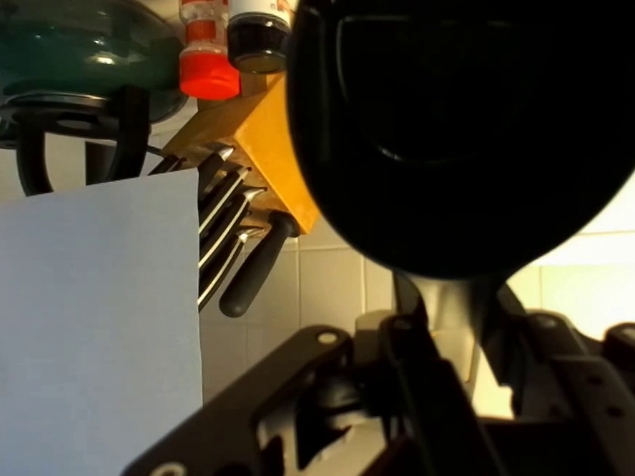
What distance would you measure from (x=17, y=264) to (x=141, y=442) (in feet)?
0.73

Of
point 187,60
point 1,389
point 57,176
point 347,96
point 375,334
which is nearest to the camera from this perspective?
point 375,334

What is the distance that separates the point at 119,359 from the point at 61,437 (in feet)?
0.38

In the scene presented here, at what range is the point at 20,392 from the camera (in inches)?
19.60

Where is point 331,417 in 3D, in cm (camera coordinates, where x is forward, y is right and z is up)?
(12.1, 0.3, -4.1)

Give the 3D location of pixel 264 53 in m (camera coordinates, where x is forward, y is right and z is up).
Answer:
(0.366, -0.036, 0.128)

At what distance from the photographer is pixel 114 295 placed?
0.40 metres

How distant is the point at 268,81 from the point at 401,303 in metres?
0.37

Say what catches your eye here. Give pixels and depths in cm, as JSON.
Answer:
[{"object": "dark cup", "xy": [486, 124], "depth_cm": 16.0}]

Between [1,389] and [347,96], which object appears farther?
[1,389]

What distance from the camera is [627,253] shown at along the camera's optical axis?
16.61 inches

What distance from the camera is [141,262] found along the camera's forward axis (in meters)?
0.38

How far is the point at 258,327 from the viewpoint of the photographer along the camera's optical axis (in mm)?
826

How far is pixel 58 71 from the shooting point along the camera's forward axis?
452 mm

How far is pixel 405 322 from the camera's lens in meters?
0.12

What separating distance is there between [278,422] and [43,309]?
434 mm

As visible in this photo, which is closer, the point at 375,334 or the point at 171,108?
the point at 375,334

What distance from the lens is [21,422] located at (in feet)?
1.63
